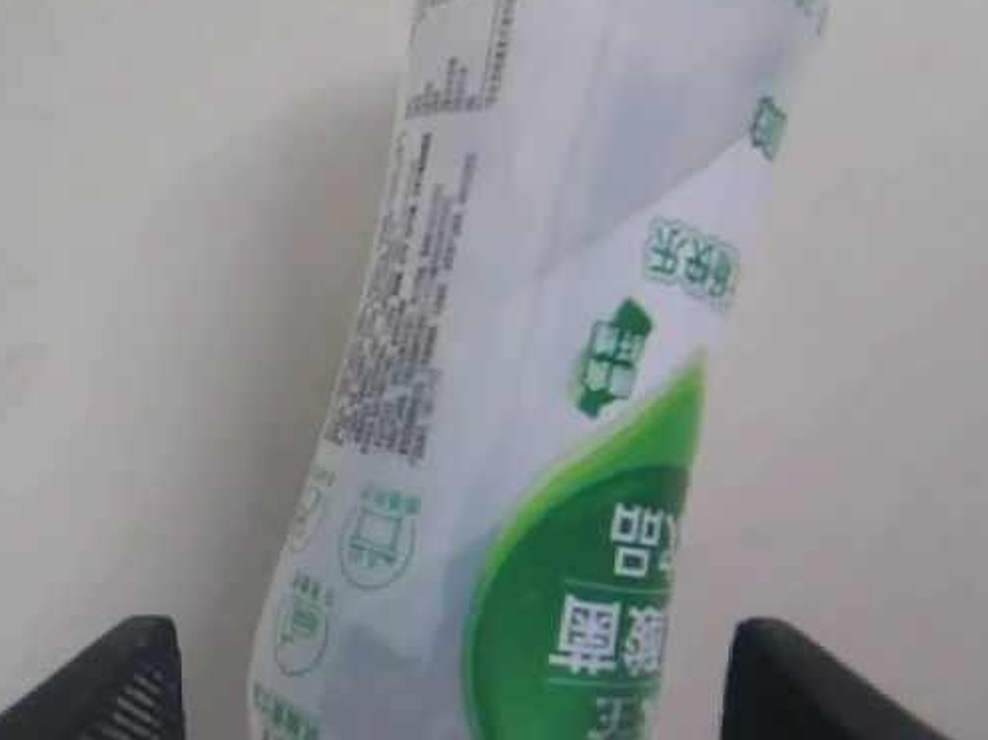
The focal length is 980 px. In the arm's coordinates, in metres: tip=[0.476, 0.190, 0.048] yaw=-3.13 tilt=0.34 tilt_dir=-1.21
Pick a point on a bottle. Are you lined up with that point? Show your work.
Bottle: pixel (513, 477)
Spot straight below the gripper: (466, 676)
Offset right in the image ≈ 0.005 m
Offset up in the image ≈ 0.025 m
Image right, in the arm's axes = (cos(yaw), sin(yaw)) = (cos(-3.13), sin(-3.13)) = (-1.000, -0.012)
Image up, in the arm's axes = (-sin(yaw), cos(yaw)) = (0.012, -1.000)
Move = offset right × image right + offset up × image up = 0.005 × (-1.000, -0.012) + 0.025 × (0.012, -1.000) = (-0.005, -0.025) m
New position = tip + move = (0.476, 0.190) + (-0.005, -0.025) = (0.471, 0.165) m
Distance to move = √((-0.005)² + (-0.025)²) = 0.025 m
Lined up (within 0.02 m)? 0.025 ≥ 0.02, so no
